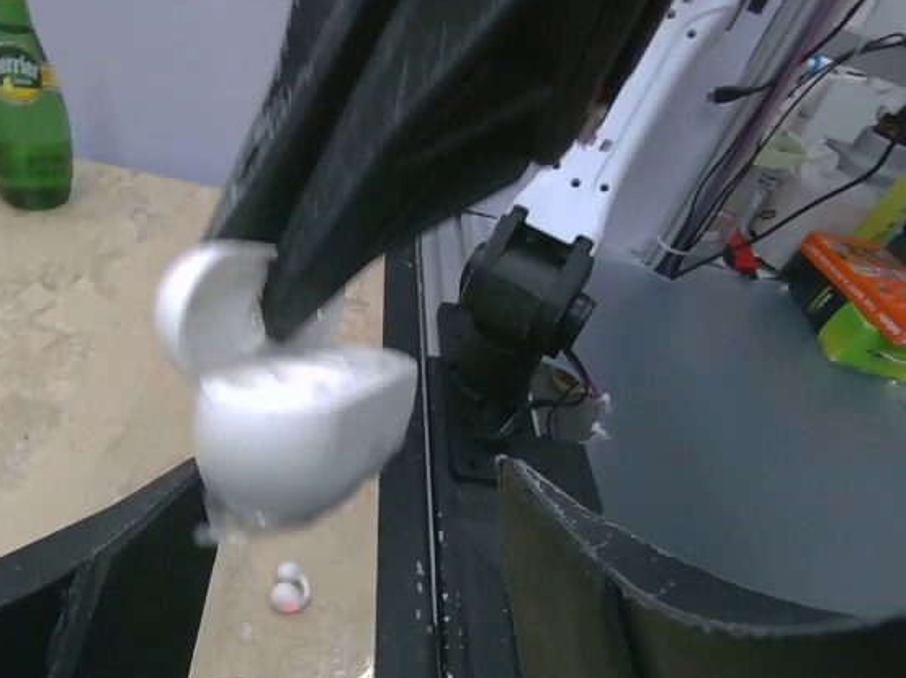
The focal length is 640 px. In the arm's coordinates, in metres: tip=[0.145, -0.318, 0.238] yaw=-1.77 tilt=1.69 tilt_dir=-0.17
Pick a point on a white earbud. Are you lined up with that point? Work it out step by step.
White earbud: at (290, 597)
Spot straight below the gripper: (357, 471)
Error right in the picture ≈ -0.003 m
Error up in the picture ≈ 0.087 m, after correcting for the viewing angle (in raw pixels, the point is below the landing spot)
Picture right, in the arm's axes = (cos(yaw), sin(yaw)) = (cos(-1.77), sin(-1.77)) = (-0.198, -0.980)
Picture up, in the arm's axes = (-sin(yaw), cos(yaw)) = (0.980, -0.198)
Move = error right × picture right + error up × picture up = -0.003 × (-0.198, -0.980) + 0.087 × (0.980, -0.198) = (0.086, -0.014) m
New position = tip + move = (0.145, -0.318) + (0.086, -0.014) = (0.231, -0.332) m
Length of the move = √(0.086² + (-0.014)²) = 0.087 m
Lined up (within 0.02 m)? 0.087 ≥ 0.02, so no
